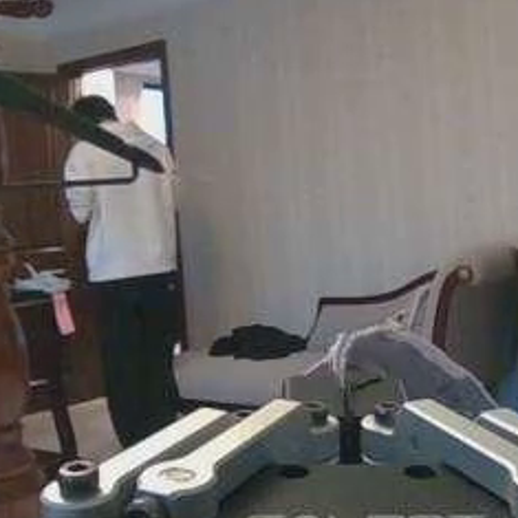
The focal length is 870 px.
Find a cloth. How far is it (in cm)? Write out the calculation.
Position in the image: (139, 307)
Edges: (102, 361), (170, 359)
Apparent size = √((170 − 102)² + (361 − 359)²) = 68 px
Actual size ≈ 29.6 cm
Depth = focal length × actual size / apparent size = 870 × 29.6 / 68 = 378.7 cm
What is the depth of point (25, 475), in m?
0.91
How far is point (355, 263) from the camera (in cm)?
420.3
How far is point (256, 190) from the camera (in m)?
4.56
